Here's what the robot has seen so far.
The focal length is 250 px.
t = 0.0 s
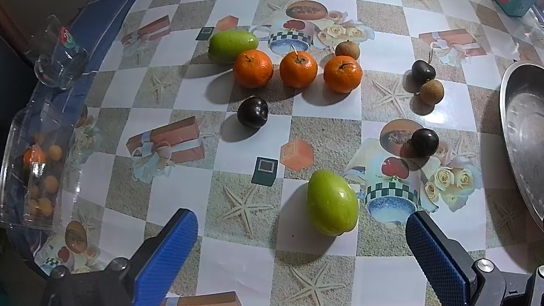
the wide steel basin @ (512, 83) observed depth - 22.1 centimetres.
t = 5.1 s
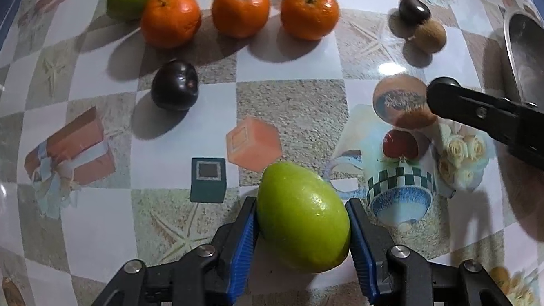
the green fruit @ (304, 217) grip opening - 3.6 centimetres.
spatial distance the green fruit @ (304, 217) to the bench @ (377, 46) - 13.3 centimetres.
